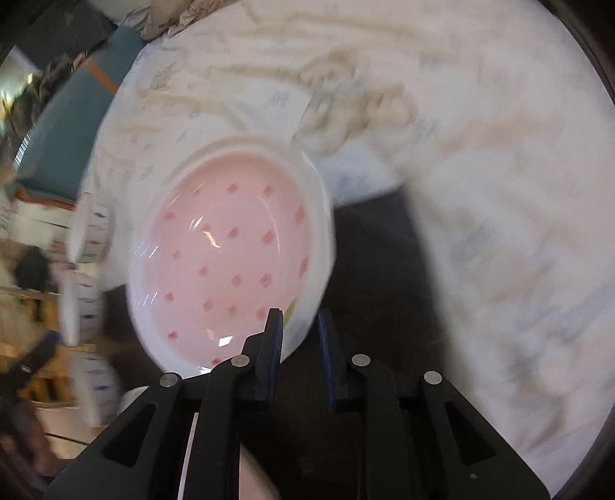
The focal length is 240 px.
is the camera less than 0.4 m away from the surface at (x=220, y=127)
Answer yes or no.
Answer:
yes
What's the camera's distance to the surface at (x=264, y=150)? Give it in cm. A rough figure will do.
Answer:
About 16 cm from the camera.
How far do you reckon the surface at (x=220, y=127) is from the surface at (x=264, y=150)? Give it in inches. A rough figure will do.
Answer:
About 4 in, straight-line.
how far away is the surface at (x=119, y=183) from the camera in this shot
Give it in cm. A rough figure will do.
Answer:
The depth is 29 cm.
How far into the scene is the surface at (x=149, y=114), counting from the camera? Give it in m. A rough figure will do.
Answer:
0.29 m from the camera.
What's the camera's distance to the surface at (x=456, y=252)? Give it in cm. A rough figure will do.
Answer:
The camera is 12 cm from the surface at (x=456, y=252).
